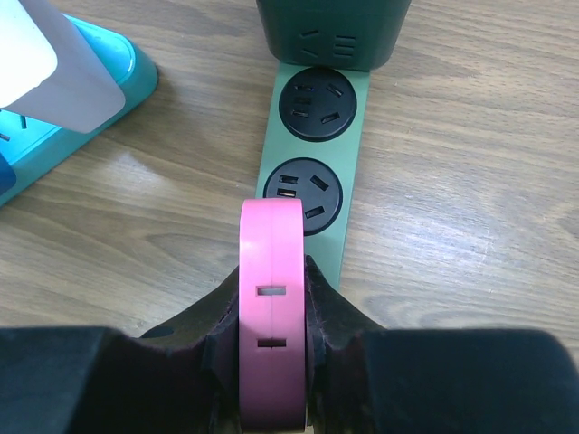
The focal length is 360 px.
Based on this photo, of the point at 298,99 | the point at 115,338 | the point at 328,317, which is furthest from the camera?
the point at 298,99

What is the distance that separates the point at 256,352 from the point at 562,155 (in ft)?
0.62

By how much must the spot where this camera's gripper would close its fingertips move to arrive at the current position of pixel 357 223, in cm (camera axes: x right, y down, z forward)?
(4.1, -1.7, 4.1)

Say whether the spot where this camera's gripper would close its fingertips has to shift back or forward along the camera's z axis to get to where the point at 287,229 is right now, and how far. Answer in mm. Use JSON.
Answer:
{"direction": "back", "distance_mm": 50}

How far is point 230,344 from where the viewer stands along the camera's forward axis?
0.09m

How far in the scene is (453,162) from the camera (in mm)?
189

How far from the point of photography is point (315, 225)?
162mm

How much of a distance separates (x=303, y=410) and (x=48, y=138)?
0.593ft

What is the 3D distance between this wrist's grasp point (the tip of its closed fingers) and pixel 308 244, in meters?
0.02

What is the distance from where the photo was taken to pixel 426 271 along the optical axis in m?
0.18

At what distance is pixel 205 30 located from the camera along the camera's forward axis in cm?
21.1

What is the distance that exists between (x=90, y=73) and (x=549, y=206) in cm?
22.7

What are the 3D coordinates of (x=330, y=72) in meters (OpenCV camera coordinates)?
(0.019, -0.070, 0.170)

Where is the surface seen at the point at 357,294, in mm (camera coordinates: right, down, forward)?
(35, 39, 187)

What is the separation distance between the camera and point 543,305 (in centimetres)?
17.7

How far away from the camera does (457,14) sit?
0.645ft

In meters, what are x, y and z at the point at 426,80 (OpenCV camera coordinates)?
(0.074, -0.076, 0.195)

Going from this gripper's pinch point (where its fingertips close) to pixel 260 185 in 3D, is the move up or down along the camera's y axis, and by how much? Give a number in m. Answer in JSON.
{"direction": "up", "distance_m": 0.035}

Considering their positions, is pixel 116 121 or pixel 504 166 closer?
pixel 504 166

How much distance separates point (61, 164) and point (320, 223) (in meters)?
0.16

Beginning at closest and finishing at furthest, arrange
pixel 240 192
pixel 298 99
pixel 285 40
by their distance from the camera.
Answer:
1. pixel 285 40
2. pixel 298 99
3. pixel 240 192

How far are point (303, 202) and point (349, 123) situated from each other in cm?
4.3

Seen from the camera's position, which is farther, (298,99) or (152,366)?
(298,99)

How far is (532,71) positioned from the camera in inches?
7.46

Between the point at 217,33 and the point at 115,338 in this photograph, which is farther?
the point at 217,33

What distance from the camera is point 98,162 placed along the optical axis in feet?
0.68

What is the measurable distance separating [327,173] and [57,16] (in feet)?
0.43
